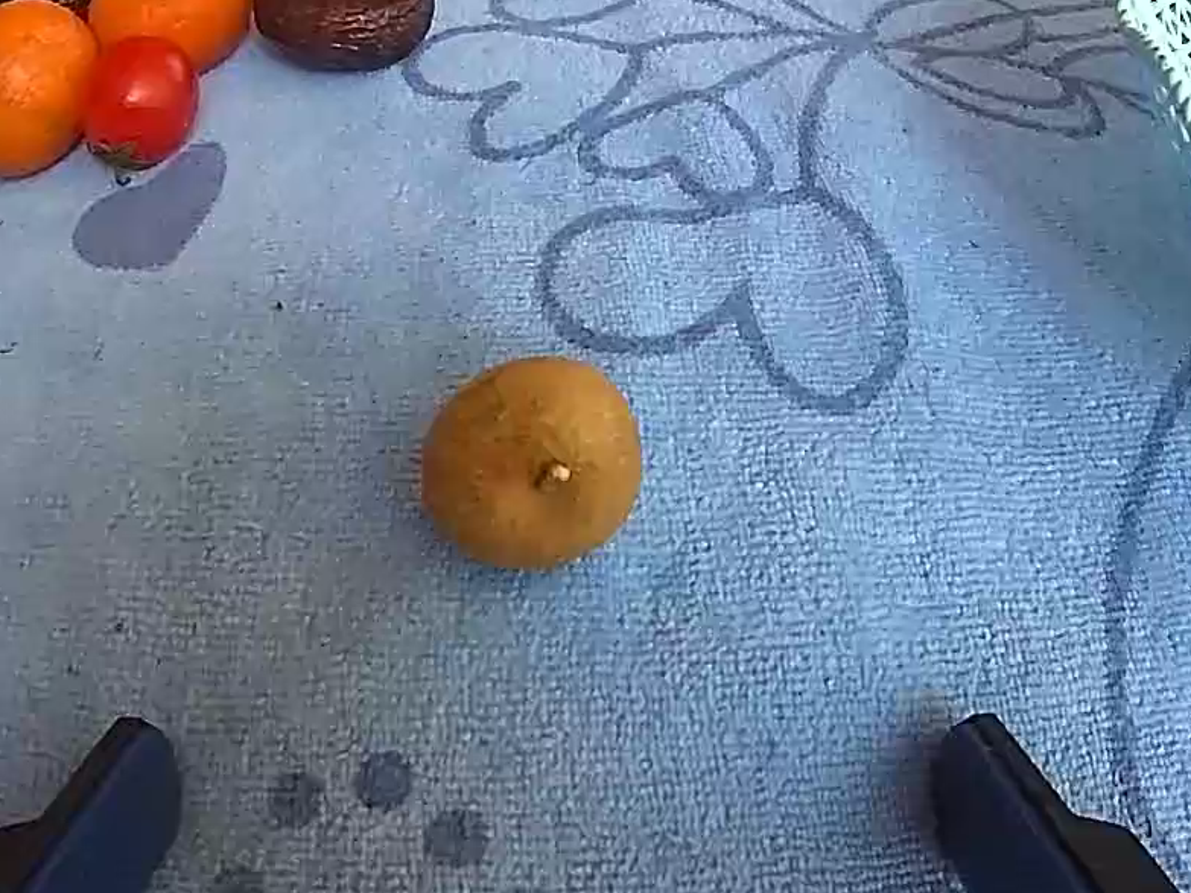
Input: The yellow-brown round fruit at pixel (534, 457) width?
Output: 2.7 centimetres wide.
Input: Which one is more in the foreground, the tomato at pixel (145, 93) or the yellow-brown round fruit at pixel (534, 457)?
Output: Pretty sure it's the yellow-brown round fruit.
